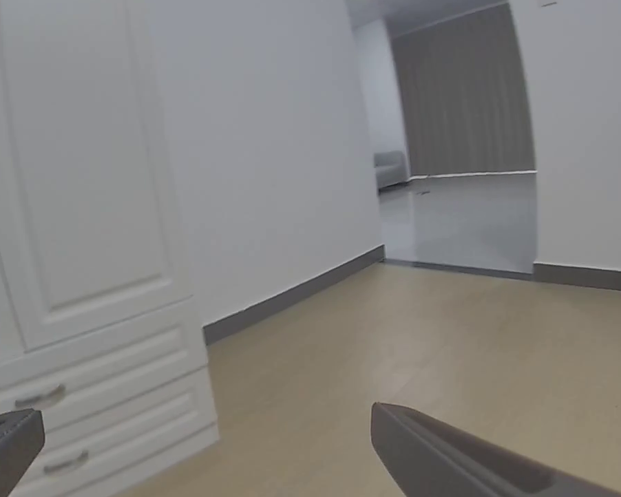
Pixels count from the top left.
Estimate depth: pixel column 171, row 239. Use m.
0.752 metres

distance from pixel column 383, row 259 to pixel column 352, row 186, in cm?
59.6 centimetres

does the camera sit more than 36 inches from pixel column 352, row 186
yep

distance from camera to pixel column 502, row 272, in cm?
196.0 centimetres

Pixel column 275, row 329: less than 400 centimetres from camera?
yep

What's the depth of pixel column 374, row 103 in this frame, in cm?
525.8 centimetres

